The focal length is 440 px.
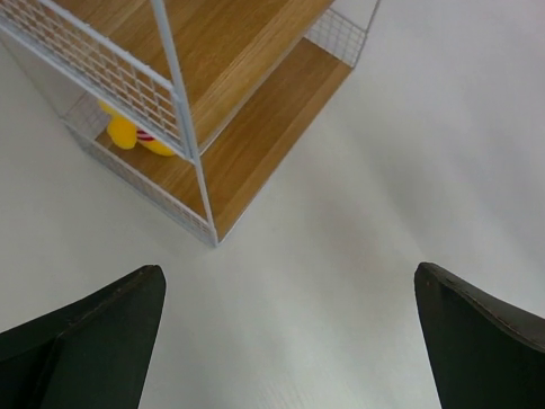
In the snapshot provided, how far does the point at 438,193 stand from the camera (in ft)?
1.78

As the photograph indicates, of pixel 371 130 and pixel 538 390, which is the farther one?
pixel 371 130

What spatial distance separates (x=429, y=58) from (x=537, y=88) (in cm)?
15.8

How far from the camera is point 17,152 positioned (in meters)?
0.52

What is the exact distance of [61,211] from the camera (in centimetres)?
50.5

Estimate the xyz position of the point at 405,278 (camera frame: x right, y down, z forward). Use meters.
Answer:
(0.156, 0.087, 0.507)

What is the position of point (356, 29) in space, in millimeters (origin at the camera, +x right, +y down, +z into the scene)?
(116, -241, 611)

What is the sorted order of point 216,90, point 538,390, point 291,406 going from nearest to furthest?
point 538,390, point 216,90, point 291,406

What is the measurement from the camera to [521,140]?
0.58 metres

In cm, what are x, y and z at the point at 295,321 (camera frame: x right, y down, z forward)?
(2.6, 13.0, 48.4)

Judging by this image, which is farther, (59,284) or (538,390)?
(59,284)

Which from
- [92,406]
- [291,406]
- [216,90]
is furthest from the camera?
[291,406]

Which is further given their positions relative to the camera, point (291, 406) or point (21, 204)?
point (21, 204)

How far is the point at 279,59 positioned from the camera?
301 millimetres

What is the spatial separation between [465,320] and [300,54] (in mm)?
526

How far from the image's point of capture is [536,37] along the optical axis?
2.073ft

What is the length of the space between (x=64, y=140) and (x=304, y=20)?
1.165 ft

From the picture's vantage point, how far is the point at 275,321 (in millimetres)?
482

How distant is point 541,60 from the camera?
0.62 metres

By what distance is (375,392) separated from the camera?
46.6cm

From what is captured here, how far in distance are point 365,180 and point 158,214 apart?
252 mm

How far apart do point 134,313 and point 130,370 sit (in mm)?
15

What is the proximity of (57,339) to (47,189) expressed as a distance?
18.92 inches
